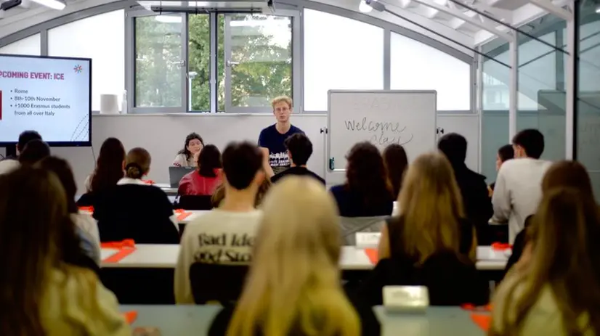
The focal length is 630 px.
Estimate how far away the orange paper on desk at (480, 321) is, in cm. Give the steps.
Edge pixels: (470, 317), (490, 317)
Real size ~ 6.7 cm
Apparent size = 490 - 470 = 20 px
Distance = focal length * real size / apparent size = 630 * 6.7 / 20 = 211.1 cm
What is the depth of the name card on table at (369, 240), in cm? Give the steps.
Edge pixels: (355, 239), (379, 239)
Real size ~ 12.7 cm
Apparent size = 379 - 355 = 24 px
Distance = focal length * real size / apparent size = 630 * 12.7 / 24 = 333.4 cm
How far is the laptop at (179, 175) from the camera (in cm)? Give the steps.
Edge pixels: (168, 168), (195, 168)
Real size ~ 26.7 cm
Apparent size = 195 - 168 = 27 px
Distance = focal length * real size / apparent size = 630 * 26.7 / 27 = 623.0 cm
